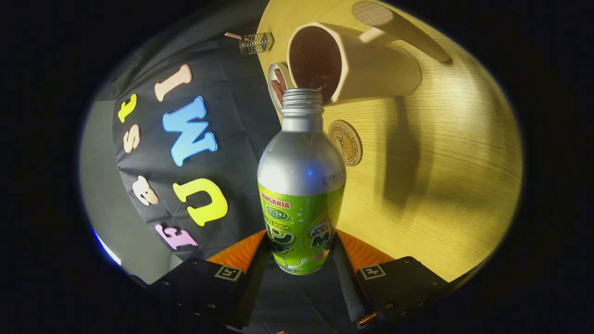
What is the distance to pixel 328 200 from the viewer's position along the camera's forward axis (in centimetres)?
9.3

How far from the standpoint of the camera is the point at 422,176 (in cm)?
15.1

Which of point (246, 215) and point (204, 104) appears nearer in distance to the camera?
point (204, 104)

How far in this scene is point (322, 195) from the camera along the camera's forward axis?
0.09 metres

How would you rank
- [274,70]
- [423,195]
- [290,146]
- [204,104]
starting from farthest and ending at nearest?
[204,104]
[274,70]
[423,195]
[290,146]

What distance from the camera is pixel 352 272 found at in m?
0.07

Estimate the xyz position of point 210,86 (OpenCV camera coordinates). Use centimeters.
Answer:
(-47.4, -51.1, 55.5)

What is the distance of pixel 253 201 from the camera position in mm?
783

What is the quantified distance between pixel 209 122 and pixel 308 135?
752mm

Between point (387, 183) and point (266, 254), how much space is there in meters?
0.21

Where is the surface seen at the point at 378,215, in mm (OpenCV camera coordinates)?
(159, 102, 275)

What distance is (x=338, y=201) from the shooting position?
103 mm

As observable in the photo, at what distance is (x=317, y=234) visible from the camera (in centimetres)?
10.5

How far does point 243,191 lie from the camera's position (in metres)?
0.76

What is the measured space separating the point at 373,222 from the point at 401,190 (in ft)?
0.48

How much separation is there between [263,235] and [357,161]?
221 millimetres

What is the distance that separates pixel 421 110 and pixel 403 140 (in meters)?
0.06

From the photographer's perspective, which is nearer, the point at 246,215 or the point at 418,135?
the point at 418,135

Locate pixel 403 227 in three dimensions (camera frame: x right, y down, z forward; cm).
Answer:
(18.1, 11.0, 21.0)

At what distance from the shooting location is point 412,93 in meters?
0.11

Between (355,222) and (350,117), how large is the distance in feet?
1.06

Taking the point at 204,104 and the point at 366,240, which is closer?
the point at 366,240

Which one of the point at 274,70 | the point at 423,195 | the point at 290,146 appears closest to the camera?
the point at 290,146
